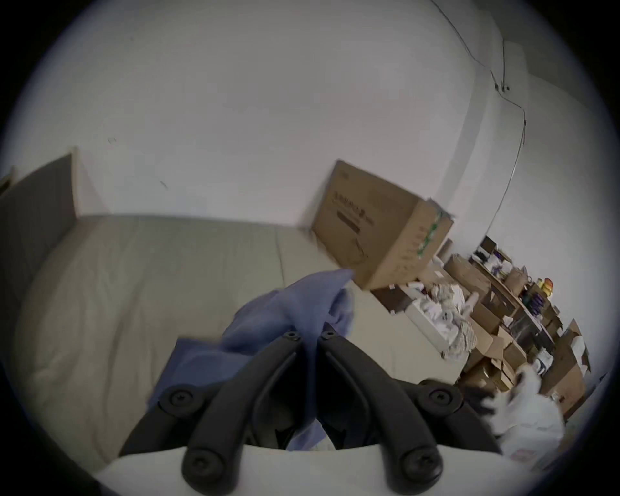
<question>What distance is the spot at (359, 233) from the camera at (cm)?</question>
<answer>Around 87.5 centimeters.</answer>
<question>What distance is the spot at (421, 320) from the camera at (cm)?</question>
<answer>Around 68.5 centimeters.</answer>
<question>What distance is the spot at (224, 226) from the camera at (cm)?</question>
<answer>Around 81.8 centimeters.</answer>
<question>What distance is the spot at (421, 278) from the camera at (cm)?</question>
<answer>Around 104.0 centimeters.</answer>
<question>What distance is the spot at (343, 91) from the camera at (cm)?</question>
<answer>Around 75.7 centimeters.</answer>
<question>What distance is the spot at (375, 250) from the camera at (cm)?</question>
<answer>Around 79.7 centimeters.</answer>
